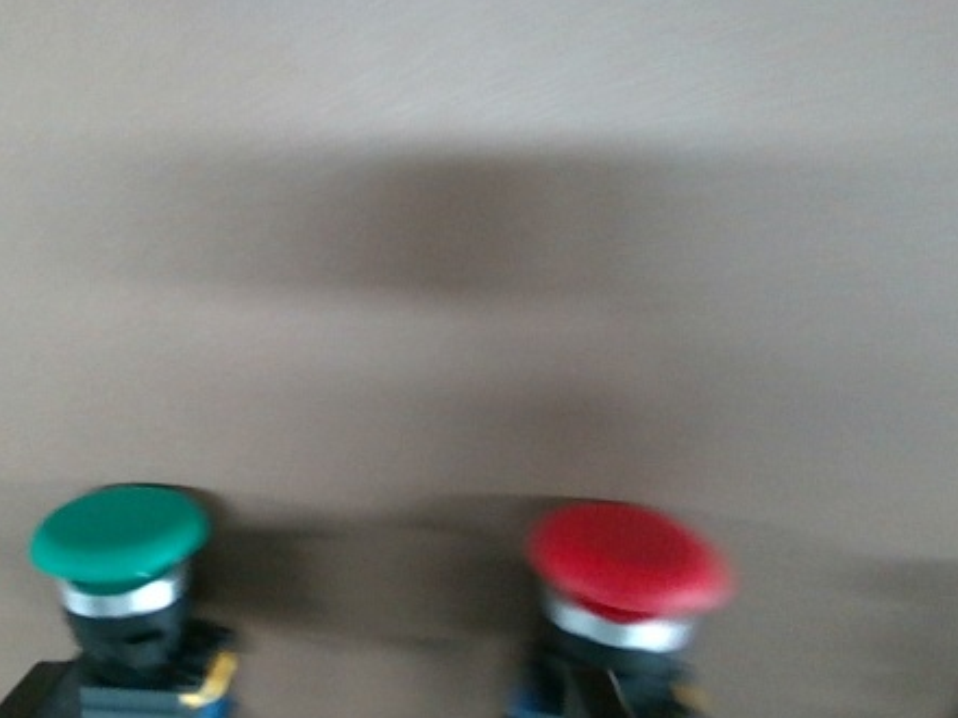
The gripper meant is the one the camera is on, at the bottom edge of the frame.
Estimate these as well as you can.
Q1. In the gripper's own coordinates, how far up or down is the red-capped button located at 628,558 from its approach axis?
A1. 24 mm up.

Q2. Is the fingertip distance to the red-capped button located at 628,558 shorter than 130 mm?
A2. Yes.

